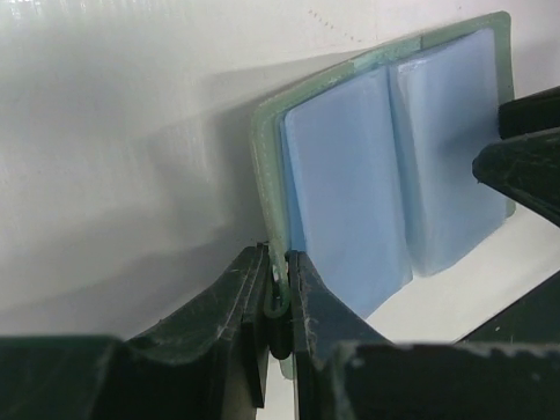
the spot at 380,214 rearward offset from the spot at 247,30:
1 inch
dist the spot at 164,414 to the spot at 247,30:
5 inches
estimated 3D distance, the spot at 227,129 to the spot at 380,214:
3 inches
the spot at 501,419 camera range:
1 inch
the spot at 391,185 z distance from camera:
7 inches
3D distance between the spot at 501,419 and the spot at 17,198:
5 inches
